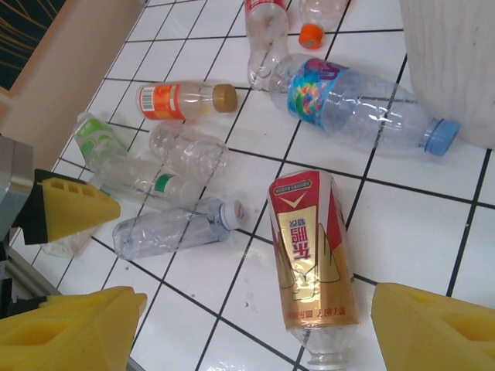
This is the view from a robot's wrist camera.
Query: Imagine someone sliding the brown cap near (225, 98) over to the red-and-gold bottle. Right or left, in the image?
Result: right
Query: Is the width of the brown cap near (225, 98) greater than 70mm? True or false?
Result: false
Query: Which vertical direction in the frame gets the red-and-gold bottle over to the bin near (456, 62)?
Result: up
